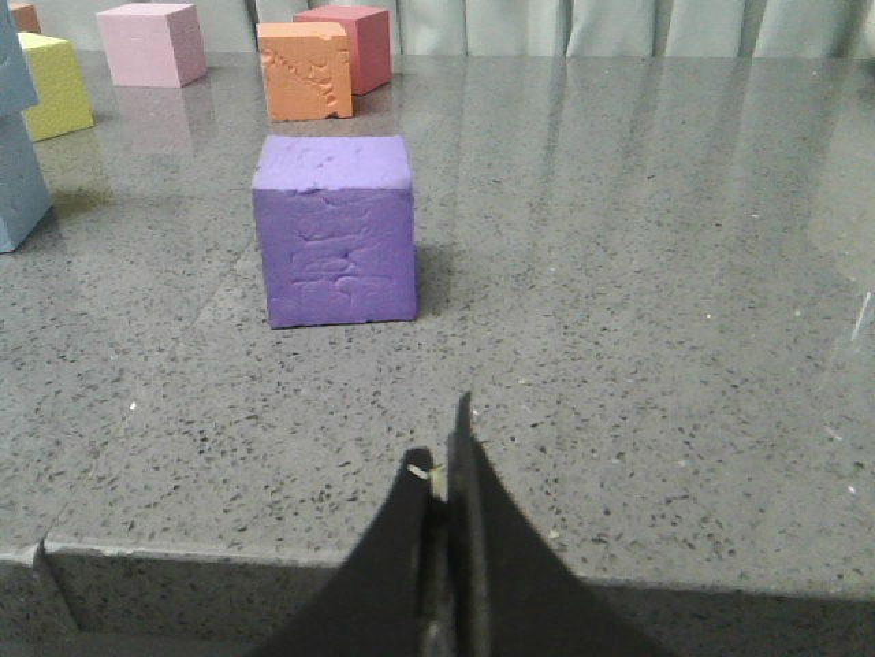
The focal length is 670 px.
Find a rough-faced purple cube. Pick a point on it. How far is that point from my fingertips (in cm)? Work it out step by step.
Where the fingertips would meet: at (450, 497), depth ≈ 11.7 cm
Rough-faced purple cube: at (335, 227), depth ≈ 25.0 cm
Ahead = object depth − fingertip depth = 25.0 − 11.7 = 13.3 cm
Right of the fingertips ≈ -3.9 cm
Down from the fingertips ≈ -6.3 cm
Distance = √(ahead² + right² + down²) = √(13.3² + (-3.9)² + (-6.3)²) = 15.2 cm
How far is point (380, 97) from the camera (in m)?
0.570
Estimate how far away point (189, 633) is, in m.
0.194
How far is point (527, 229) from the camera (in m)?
0.350
